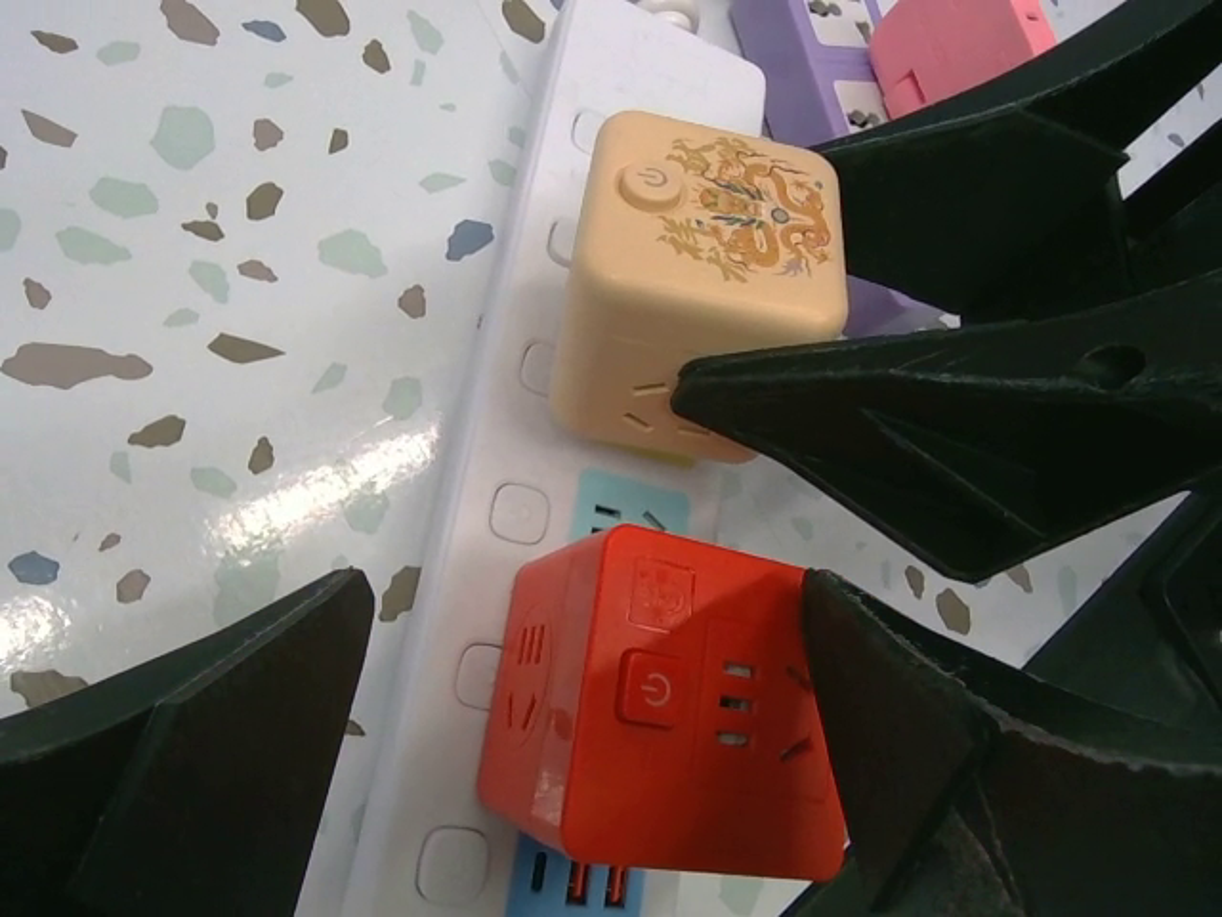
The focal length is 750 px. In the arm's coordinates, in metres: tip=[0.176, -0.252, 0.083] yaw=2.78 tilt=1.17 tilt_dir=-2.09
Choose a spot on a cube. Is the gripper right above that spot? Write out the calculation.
Cube: at (655, 734)
Spot straight below the gripper: (582, 587)
Offset right in the picture ≈ 0.010 m
Offset up in the picture ≈ -0.027 m
Picture right, in the arm's axes = (cos(yaw), sin(yaw)) = (cos(2.78), sin(2.78)) = (-0.935, 0.354)
Picture up, in the arm's axes = (-sin(yaw), cos(yaw)) = (-0.354, -0.935)
Move = offset right * picture right + offset up * picture up = 0.010 * (-0.935, 0.354) + (-0.027) * (-0.354, -0.935) = (0.000, 0.029) m
New position = tip + move = (0.176, -0.252) + (0.000, 0.029) = (0.176, -0.223) m
Distance to move = sqrt(0.000^2 + 0.029^2) = 0.029 m
Lined up (within 0.02 m)? 0.029 >= 0.02, so no
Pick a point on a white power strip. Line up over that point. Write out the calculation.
White power strip: at (434, 854)
Spot straight below the gripper: (582, 587)
Offset right in the picture ≈ -0.017 m
Offset up in the picture ≈ -0.056 m
Picture right, in the arm's axes = (cos(yaw), sin(yaw)) = (cos(2.78), sin(2.78)) = (-0.935, 0.354)
Picture up, in the arm's axes = (-sin(yaw), cos(yaw)) = (-0.354, -0.935)
Move = offset right * picture right + offset up * picture up = -0.017 * (-0.935, 0.354) + (-0.056) * (-0.354, -0.935) = (0.036, 0.046) m
New position = tip + move = (0.176, -0.252) + (0.036, 0.046) = (0.212, -0.206) m
Distance to move = sqrt(0.036^2 + 0.046^2) = 0.058 m
Already lined up (within 0.02 m)? 0.058 >= 0.02, so no
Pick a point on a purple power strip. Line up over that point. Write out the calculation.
Purple power strip: at (808, 42)
Spot straight below the gripper: (582, 587)
Offset right in the picture ≈ 0.101 m
Offset up in the picture ≈ 0.218 m
Picture right, in the arm's axes = (cos(yaw), sin(yaw)) = (cos(2.78), sin(2.78)) = (-0.935, 0.354)
Picture up, in the arm's axes = (-sin(yaw), cos(yaw)) = (-0.354, -0.935)
Move = offset right * picture right + offset up * picture up = 0.101 * (-0.935, 0.354) + 0.218 * (-0.354, -0.935) = (-0.172, -0.168) m
New position = tip + move = (0.176, -0.252) + (-0.172, -0.168) = (0.004, -0.420) m
Distance to move = sqrt((-0.172)^2 + (-0.168)^2) = 0.240 m
Already lined up (within 0.02 m)? 0.240 >= 0.02, so no
